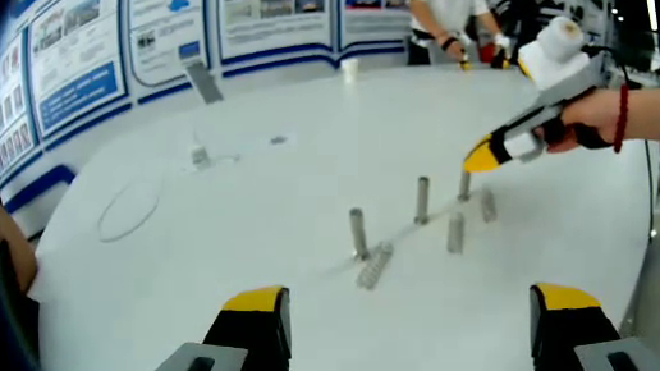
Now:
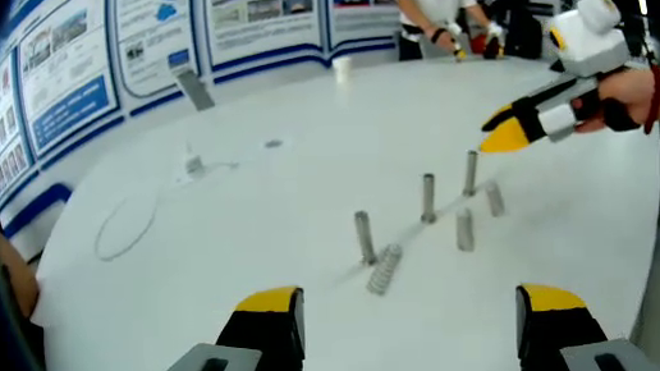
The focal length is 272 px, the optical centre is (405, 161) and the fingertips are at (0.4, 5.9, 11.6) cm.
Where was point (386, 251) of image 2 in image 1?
[378, 248]
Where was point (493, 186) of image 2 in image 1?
[486, 192]
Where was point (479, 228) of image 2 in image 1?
[469, 232]
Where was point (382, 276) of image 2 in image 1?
[373, 271]
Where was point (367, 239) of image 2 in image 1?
[361, 236]
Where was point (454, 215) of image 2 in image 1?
[447, 218]
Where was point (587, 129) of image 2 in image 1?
[560, 149]
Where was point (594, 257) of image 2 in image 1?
[580, 266]
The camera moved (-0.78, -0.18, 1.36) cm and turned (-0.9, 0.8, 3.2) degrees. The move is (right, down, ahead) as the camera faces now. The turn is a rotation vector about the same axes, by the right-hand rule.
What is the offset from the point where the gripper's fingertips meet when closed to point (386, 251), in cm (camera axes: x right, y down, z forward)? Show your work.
Match in image 1: (378, 248)
Lens distortion: small
Corrected for the turn = (378, 248) rotated by (0.9, -0.8, -3.2) degrees = (379, 245)
Disparity in x = 379 - 386 = -7 px, too small to triangulate
Depth ≈ 25.7 cm
Right of the camera ≈ -1.8 cm
Down from the camera ≈ 8.9 cm
From the fingertips = (right, down, depth) - fingertips = (-1.8, 8.9, 25.7) - (0.4, 5.9, 11.6) = (-2.2, 3.0, 14.1) cm
Between the fingers? no
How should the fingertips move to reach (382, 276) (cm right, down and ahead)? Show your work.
Match in image 1: (373, 271)
Lens distortion: small
Corrected for the turn = (373, 271) rotated by (0.9, -0.8, -3.2) degrees = (375, 268)
Disparity in y = 268 - 276 = -8 px, too small to triangulate
Depth ≈ 22.9 cm
Right of the camera ≈ -2.1 cm
Down from the camera ≈ 10.3 cm
From the fingertips = (right, down, depth) - fingertips = (-2.1, 10.3, 22.9) - (0.4, 5.9, 11.6) = (-2.5, 4.4, 11.3) cm
Between the fingers? no
